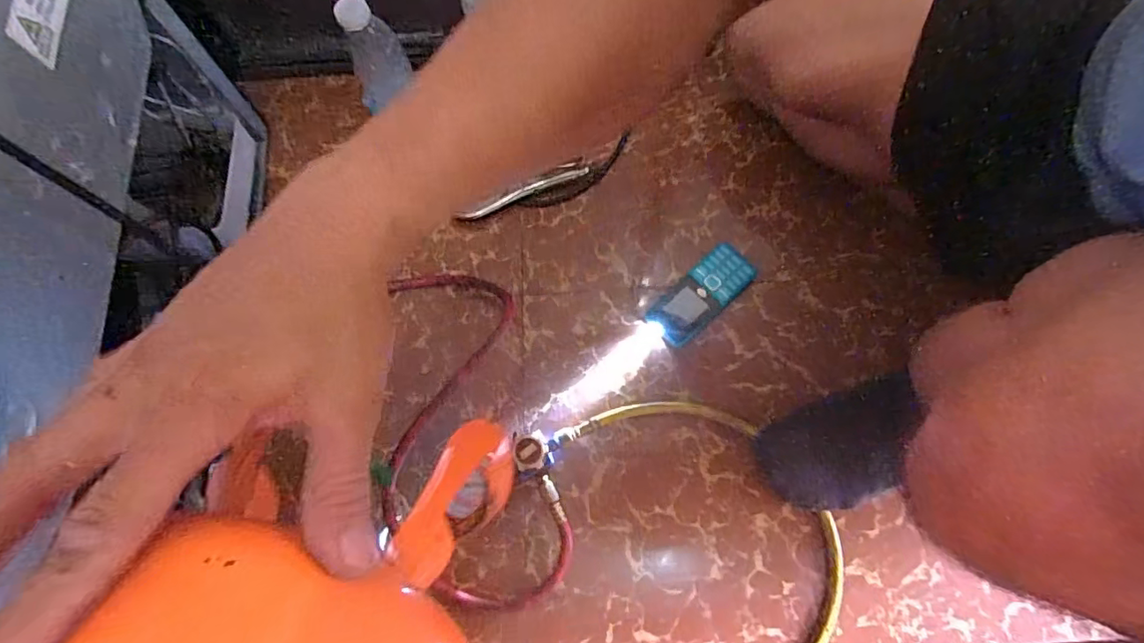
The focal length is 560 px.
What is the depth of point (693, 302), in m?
0.613
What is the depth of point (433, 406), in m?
0.567
